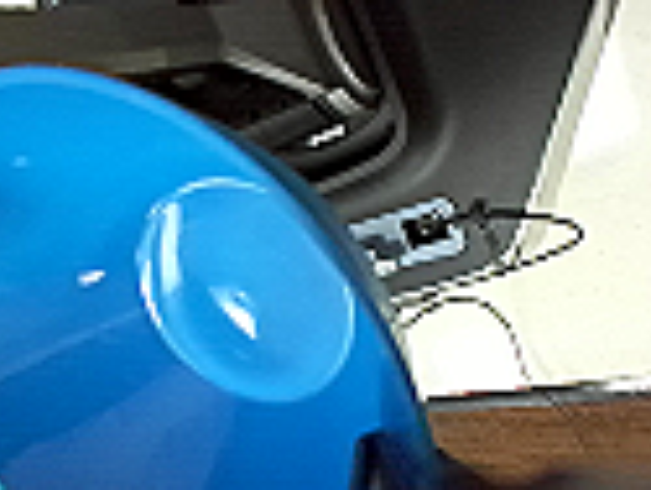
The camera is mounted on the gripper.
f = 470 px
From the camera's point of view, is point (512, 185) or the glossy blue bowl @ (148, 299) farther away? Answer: point (512, 185)
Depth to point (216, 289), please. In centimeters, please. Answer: 19.5 cm
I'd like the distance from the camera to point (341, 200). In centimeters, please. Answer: 44.8 cm
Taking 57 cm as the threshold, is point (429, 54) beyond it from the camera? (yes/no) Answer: no
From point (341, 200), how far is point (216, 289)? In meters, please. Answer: 0.267 m
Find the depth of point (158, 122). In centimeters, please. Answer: 15.0 cm
